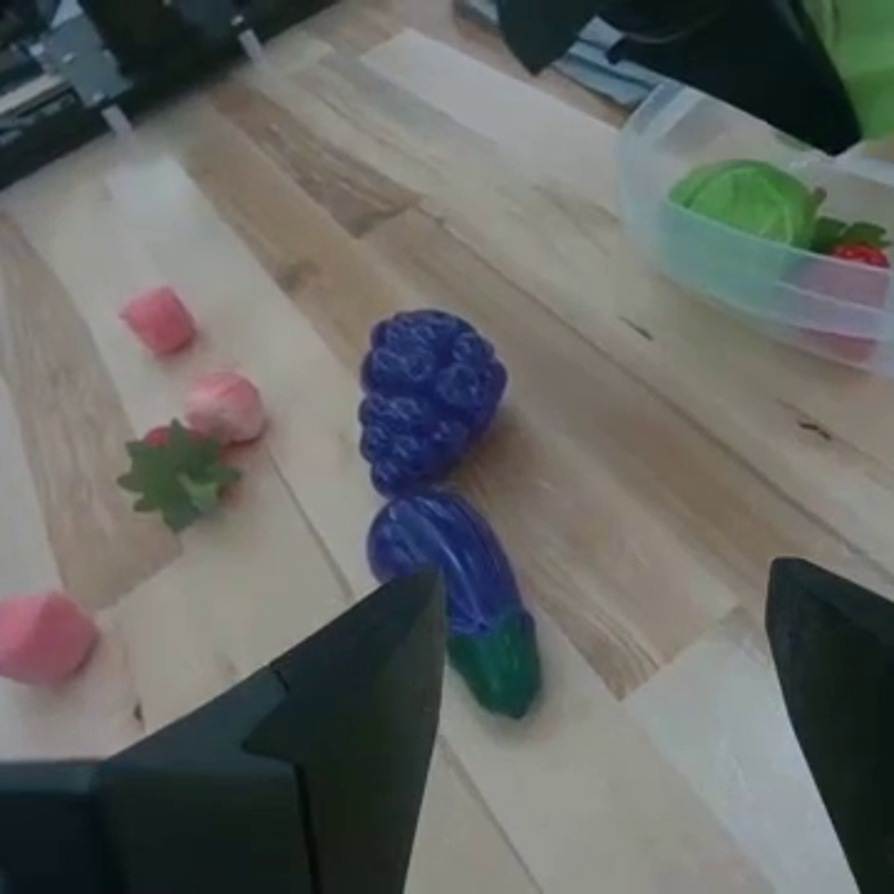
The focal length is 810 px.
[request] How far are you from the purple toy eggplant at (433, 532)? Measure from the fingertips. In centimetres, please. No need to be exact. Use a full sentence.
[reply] Distance from the claw tips to the purple toy eggplant at (433, 532) is estimated at 13 centimetres.
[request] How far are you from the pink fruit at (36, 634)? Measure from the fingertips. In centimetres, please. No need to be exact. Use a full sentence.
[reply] Distance from the claw tips to the pink fruit at (36, 634) is estimated at 23 centimetres.
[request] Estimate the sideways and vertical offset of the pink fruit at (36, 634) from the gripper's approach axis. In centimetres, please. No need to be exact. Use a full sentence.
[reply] To center the pink fruit at (36, 634) on the tool axis, the gripper moves 17 centimetres to the left and 9 centimetres down.
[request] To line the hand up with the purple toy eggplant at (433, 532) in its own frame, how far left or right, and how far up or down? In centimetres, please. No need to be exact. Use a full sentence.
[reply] To center the purple toy eggplant at (433, 532) on the tool axis, the gripper moves 4 centimetres to the left and 5 centimetres down.
